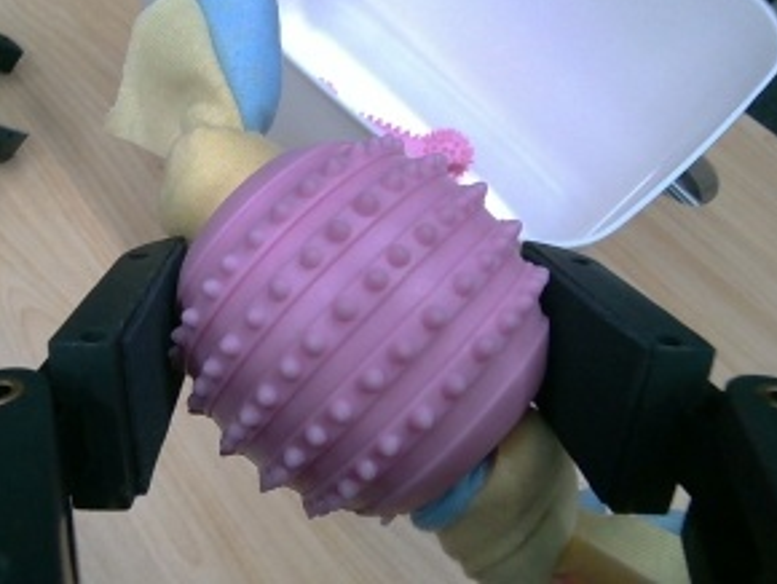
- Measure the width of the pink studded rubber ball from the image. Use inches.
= 2.0
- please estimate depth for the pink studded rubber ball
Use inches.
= 3.0
